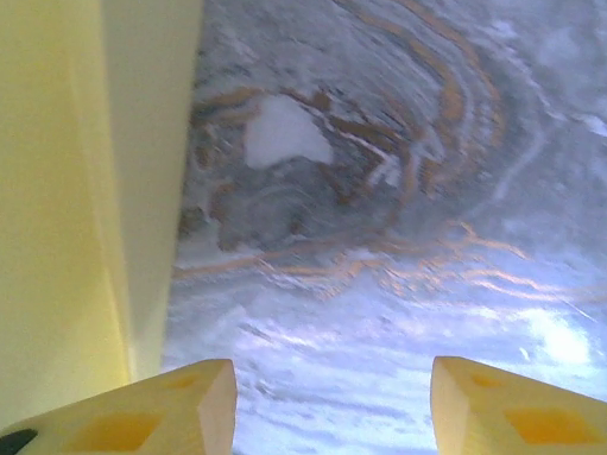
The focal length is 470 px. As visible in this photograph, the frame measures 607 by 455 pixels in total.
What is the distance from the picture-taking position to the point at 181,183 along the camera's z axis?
0.12m

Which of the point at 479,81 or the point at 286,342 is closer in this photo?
the point at 479,81

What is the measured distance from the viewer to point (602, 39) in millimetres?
104

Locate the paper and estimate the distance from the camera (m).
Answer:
[45, 160], 0.116 m

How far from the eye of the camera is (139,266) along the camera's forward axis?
0.12 metres

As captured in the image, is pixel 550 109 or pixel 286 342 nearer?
pixel 550 109

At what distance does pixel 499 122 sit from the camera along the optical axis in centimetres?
11.1

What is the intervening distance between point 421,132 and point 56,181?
9.1cm

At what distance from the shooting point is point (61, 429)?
2.63 inches

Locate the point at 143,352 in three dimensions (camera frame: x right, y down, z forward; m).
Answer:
(-0.045, 0.035, 0.133)

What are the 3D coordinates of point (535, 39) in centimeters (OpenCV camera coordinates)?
(5.5, -4.4, 10.5)

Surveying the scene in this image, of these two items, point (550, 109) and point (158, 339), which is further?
point (158, 339)

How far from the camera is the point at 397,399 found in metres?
0.14

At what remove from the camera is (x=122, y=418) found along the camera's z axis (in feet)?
0.24

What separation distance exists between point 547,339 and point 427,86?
0.08 meters

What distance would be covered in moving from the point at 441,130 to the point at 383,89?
0.058 feet

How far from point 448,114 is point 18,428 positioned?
0.10 m

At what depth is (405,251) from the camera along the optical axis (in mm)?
123
